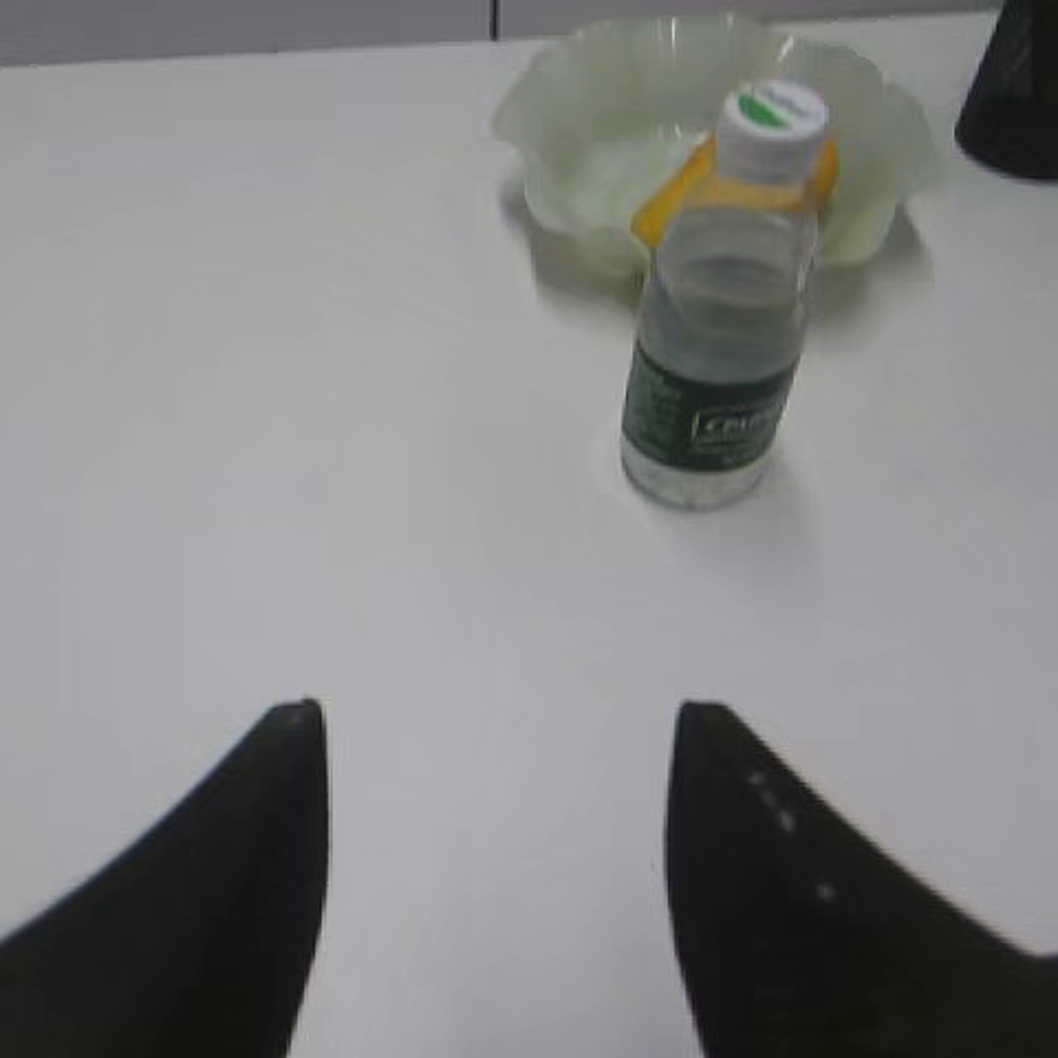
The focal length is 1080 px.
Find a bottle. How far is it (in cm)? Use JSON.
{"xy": [719, 342], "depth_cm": 37.0}
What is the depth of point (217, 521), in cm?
43.8
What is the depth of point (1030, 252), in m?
0.55
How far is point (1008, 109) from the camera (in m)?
0.57
